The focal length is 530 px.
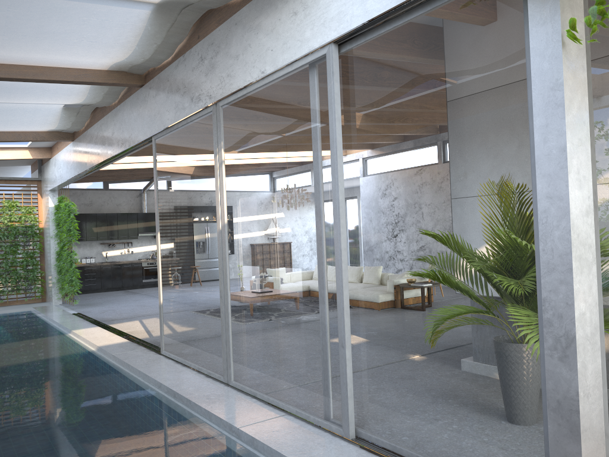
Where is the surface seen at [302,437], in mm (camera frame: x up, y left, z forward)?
(-1466, 15, 3699)

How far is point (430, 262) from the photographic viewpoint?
309cm

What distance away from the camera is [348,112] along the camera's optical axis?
3.65m

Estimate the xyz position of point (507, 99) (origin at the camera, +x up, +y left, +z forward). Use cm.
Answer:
(65, -102, 265)

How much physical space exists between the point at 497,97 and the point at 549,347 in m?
1.25

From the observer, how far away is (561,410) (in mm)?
2360

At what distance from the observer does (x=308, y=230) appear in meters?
3.94

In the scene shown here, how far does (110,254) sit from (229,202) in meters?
12.2

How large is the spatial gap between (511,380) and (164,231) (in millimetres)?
4683

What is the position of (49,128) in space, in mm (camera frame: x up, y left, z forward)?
(1796, 4566, 9450)

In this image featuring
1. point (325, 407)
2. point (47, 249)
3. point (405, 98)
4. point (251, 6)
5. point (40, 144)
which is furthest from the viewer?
point (47, 249)

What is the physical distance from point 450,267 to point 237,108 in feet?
8.71

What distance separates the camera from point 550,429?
2407mm

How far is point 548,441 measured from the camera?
251 centimetres

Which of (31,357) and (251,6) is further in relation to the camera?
(31,357)

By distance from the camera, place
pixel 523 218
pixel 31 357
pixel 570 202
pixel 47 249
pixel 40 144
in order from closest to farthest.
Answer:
1. pixel 570 202
2. pixel 523 218
3. pixel 31 357
4. pixel 40 144
5. pixel 47 249

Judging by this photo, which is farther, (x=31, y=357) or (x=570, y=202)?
(x=31, y=357)

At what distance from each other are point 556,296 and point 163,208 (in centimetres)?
495

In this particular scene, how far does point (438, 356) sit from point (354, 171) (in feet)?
4.38

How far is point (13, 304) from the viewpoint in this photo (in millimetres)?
12959

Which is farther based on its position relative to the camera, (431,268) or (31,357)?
(31,357)

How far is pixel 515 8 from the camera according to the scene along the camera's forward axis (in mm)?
2591

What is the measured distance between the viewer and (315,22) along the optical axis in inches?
148
